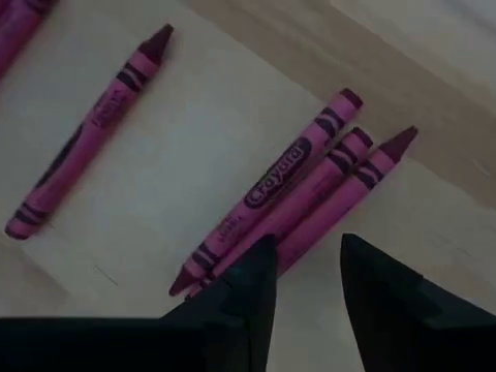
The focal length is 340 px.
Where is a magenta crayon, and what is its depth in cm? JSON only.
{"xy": [94, 130], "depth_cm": 11.4}
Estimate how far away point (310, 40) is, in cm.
10.9
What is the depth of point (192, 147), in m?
0.11
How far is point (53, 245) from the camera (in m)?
0.12
